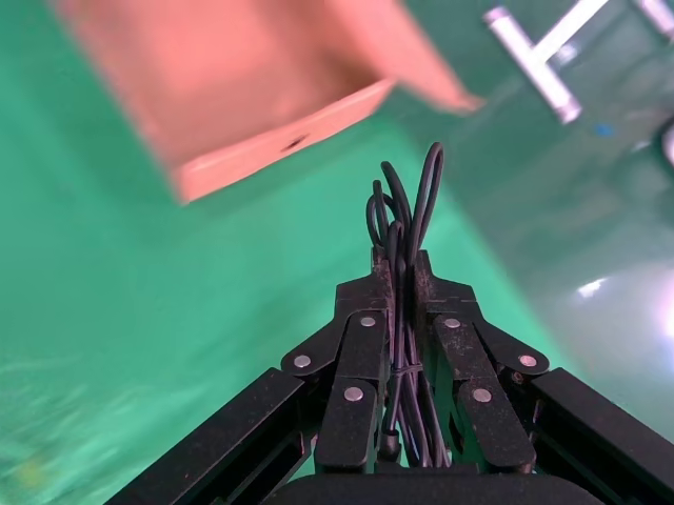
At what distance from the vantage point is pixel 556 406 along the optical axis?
8.6 cm

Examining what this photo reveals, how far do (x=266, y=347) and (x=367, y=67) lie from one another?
0.246 m

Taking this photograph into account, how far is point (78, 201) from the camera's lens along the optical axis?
1.027ft

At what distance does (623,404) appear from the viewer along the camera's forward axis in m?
0.424

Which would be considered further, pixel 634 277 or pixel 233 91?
pixel 634 277

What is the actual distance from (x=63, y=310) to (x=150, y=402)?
0.076 meters

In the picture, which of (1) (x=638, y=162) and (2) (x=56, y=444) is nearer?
(2) (x=56, y=444)

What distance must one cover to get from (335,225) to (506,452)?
307mm

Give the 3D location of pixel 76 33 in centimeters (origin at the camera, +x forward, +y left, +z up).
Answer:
(35.5, 19.3, 16.3)

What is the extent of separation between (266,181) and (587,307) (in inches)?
13.44

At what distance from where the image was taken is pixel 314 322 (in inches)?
13.36

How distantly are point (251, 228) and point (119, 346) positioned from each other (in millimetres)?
118

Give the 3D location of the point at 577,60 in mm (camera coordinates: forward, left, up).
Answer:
(620, -337, 270)

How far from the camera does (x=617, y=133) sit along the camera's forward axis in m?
0.592

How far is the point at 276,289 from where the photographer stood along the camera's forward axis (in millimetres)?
338

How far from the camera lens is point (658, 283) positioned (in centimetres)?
51.2

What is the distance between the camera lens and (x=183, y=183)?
31.1 centimetres

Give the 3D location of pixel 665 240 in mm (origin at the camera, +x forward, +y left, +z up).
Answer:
(546, -413, 15)

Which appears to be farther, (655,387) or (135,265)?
(655,387)

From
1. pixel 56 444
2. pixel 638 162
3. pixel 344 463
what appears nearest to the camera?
pixel 344 463

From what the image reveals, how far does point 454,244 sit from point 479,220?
4.6 centimetres

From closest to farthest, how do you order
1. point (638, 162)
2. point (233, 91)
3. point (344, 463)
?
point (344, 463)
point (233, 91)
point (638, 162)

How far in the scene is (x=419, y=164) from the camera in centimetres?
43.2
